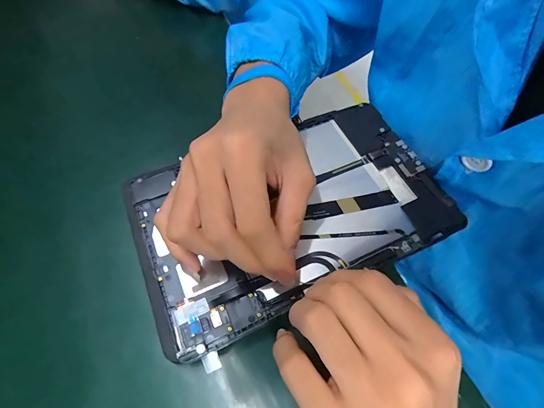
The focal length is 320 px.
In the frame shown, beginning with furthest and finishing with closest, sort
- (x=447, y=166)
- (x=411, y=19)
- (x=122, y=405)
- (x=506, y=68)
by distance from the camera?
(x=122, y=405)
(x=411, y=19)
(x=447, y=166)
(x=506, y=68)

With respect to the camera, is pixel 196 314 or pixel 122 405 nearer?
pixel 196 314

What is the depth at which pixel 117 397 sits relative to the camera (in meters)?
0.56

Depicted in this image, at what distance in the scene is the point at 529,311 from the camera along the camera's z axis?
0.25 meters

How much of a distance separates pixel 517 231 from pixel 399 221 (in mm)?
94

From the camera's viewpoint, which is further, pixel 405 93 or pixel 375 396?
pixel 405 93

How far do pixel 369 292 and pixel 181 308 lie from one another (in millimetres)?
126

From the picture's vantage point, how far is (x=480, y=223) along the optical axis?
277 millimetres

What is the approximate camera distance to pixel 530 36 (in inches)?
7.79

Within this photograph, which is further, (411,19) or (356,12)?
(356,12)

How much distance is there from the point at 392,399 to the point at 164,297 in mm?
155

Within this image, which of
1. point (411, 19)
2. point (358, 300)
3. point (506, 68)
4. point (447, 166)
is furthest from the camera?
point (411, 19)

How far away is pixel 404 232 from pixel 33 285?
22.71 inches

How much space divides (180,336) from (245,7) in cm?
44.7

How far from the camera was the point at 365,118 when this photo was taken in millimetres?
311

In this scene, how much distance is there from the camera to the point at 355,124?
30.8cm

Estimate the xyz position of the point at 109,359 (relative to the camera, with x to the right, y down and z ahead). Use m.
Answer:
(-0.294, 0.282, 0.572)

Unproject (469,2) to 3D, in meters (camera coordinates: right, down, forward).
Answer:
(0.153, -0.156, 0.244)

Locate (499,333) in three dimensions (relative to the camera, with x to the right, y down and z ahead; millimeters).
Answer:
(205, 116, 284)

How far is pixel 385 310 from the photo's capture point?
6.56 inches

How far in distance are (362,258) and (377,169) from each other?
0.284ft

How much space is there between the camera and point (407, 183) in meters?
0.27

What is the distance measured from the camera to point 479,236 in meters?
0.28
